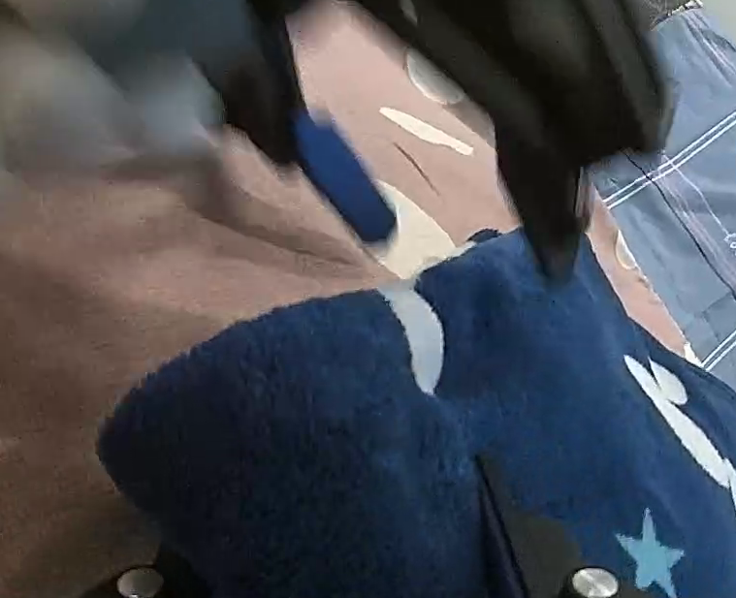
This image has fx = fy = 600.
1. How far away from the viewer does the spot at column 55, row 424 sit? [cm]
11.1 cm
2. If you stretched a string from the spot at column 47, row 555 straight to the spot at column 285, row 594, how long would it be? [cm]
5.0 cm
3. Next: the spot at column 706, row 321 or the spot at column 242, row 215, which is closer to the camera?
the spot at column 242, row 215
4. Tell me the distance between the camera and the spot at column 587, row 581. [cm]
7.6 cm
